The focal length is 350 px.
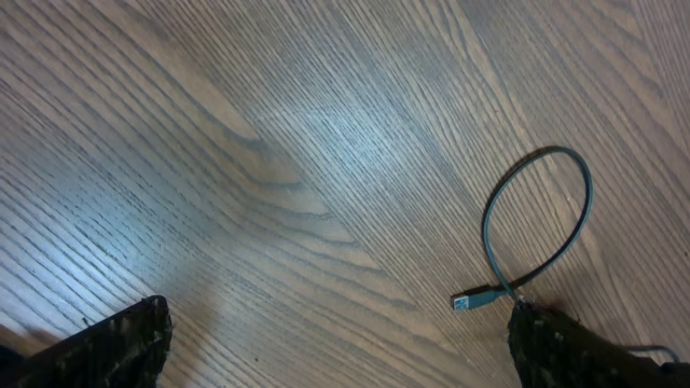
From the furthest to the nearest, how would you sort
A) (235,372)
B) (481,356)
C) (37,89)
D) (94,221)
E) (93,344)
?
(481,356), (235,372), (94,221), (37,89), (93,344)

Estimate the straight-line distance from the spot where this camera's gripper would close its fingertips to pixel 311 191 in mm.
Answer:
153

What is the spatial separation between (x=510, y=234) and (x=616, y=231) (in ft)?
0.38

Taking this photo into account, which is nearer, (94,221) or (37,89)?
(37,89)

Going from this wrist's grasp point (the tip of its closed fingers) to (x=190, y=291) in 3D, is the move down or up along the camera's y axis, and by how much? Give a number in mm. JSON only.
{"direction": "down", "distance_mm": 32}

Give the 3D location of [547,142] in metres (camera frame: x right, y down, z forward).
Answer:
(0.163, -0.043, 0.281)

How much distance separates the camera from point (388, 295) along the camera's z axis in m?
0.28

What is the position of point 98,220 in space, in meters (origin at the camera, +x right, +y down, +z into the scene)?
(-0.152, 0.015, 0.213)

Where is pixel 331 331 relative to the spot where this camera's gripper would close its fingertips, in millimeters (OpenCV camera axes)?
(-10, 72, 177)

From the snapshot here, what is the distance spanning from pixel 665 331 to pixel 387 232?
0.35 meters

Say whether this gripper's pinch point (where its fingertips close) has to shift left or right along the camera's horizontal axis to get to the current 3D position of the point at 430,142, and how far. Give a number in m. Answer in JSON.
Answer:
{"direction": "right", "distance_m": 0.063}

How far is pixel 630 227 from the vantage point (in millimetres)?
326

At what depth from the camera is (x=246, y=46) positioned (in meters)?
0.21

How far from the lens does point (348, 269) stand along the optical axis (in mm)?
263

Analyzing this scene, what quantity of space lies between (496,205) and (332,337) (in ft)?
0.55

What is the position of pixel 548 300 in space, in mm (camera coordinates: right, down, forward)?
(187, 97, 322)

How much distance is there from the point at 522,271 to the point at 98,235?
0.32 meters

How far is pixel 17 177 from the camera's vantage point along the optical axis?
19.8 cm

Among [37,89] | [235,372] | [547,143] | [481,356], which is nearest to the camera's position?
[37,89]

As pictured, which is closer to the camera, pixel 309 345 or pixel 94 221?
pixel 94 221

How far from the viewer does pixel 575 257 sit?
1.040 ft

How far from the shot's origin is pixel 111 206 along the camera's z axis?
213mm

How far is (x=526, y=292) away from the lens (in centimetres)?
31.3

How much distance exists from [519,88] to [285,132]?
0.18 m

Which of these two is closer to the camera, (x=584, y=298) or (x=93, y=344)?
(x=93, y=344)

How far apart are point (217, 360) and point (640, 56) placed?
0.41m

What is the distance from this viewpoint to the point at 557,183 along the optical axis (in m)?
0.29
